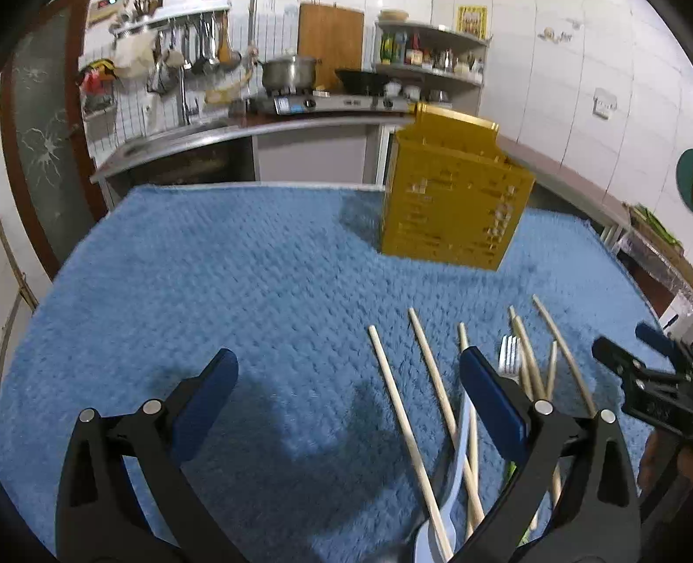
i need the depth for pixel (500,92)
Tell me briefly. The camera is 118.5 cm from pixel (500,92).
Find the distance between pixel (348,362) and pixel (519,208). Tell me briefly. Straight line: 23.4 cm.
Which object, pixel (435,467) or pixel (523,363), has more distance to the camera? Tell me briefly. Pixel (523,363), it's more distant.
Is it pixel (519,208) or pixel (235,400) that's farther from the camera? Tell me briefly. I think pixel (519,208).
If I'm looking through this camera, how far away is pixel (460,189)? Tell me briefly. Roughly 23.6 cm.
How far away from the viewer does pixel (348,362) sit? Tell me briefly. About 20.0 cm.
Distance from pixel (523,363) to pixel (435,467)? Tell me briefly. About 12.5 cm apart.
